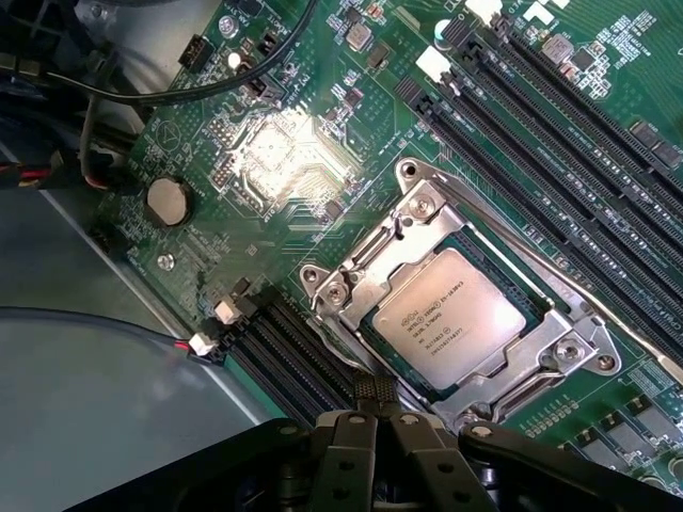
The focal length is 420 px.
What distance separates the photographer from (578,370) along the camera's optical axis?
14.4cm

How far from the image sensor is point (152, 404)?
0.174 m

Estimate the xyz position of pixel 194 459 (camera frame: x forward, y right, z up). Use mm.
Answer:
(86, -30, -41)

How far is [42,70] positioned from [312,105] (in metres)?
0.090

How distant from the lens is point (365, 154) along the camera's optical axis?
152mm

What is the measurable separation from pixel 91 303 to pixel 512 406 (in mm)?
168

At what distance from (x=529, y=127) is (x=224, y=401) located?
159 mm

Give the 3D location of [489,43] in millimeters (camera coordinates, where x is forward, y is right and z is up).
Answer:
(127, 45, 66)

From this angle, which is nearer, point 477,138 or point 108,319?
point 477,138

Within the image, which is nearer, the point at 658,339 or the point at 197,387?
the point at 658,339

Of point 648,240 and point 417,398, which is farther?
point 417,398

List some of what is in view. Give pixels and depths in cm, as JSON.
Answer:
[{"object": "cpu", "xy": [448, 320], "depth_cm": 14.7}]

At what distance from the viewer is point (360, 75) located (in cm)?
14.7

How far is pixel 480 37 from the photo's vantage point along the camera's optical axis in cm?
12.4

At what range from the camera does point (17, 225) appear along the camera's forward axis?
0.170 metres

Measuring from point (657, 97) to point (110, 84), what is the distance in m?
0.218

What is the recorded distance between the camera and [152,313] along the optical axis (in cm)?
18.7

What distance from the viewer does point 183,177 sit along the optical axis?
178 mm
